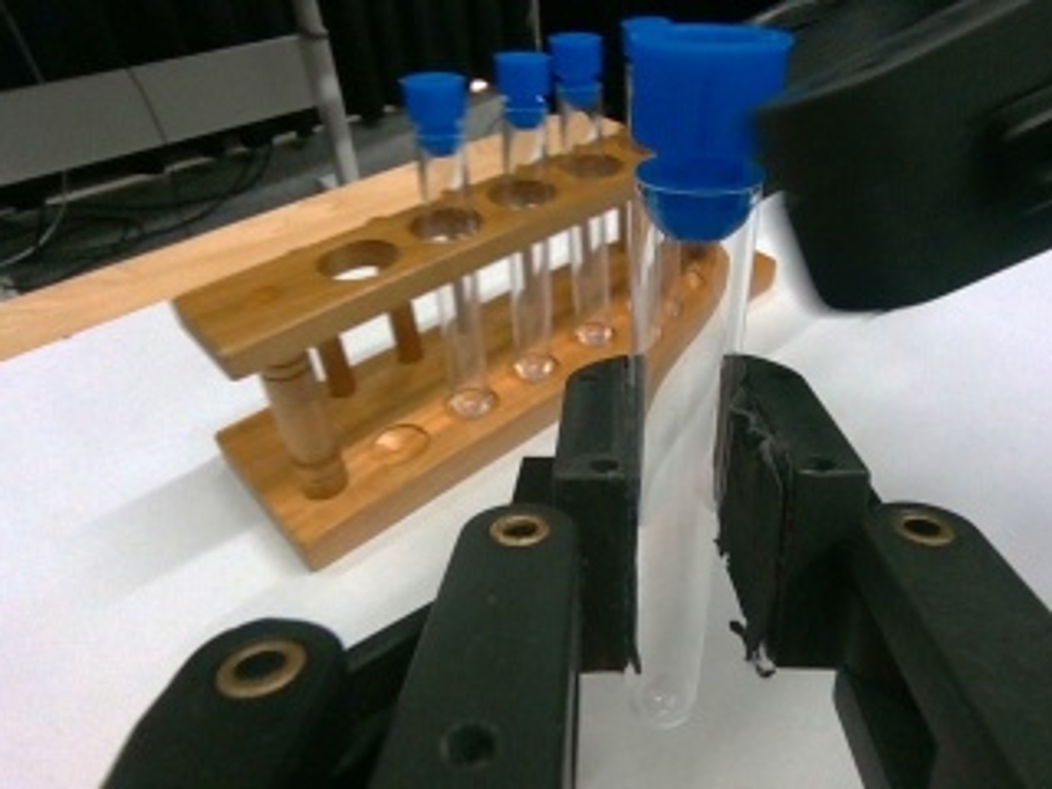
The maximum extent of the blue cap at (435, 90) is roughly 2 cm.
Along the camera's viewing axis, the smooth pale wooden rack is 24 cm out.
